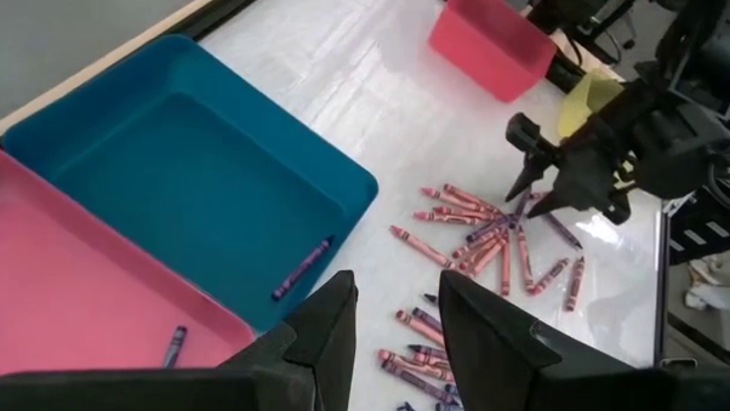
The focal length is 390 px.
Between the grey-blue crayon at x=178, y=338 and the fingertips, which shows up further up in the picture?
the fingertips
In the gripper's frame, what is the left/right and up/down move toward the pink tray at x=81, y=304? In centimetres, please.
left by 23.5, down by 11.3
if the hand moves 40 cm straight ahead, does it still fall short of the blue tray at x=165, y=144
no
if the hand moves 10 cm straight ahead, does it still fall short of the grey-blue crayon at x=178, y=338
yes
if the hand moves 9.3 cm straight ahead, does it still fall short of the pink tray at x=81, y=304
yes
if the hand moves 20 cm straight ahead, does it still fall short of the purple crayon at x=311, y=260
yes
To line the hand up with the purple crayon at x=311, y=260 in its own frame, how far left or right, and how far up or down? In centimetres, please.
left by 6.2, down by 11.9
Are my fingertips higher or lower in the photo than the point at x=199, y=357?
higher
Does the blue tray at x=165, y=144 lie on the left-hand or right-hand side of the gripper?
left
